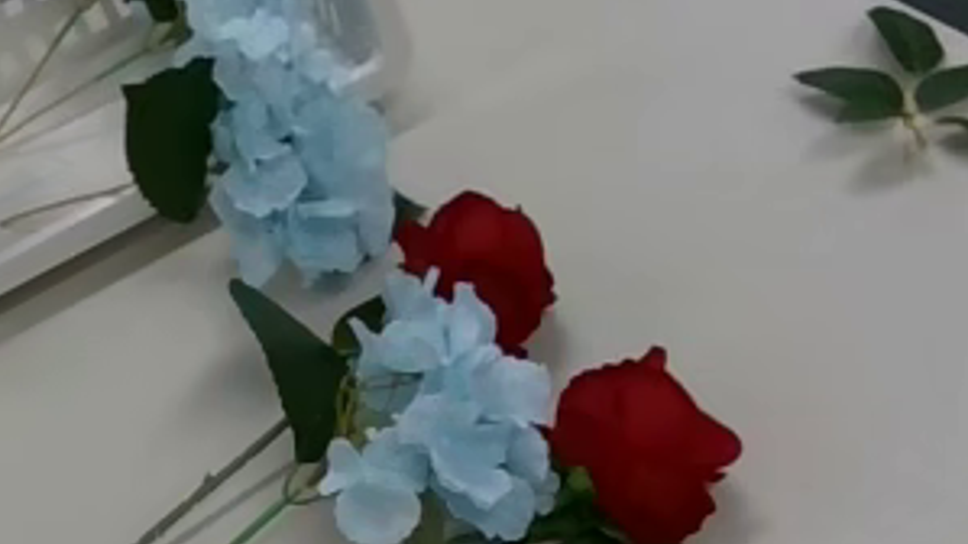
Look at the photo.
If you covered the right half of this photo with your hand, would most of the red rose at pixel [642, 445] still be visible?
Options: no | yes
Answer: no
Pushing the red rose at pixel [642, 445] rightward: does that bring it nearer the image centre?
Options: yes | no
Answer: no
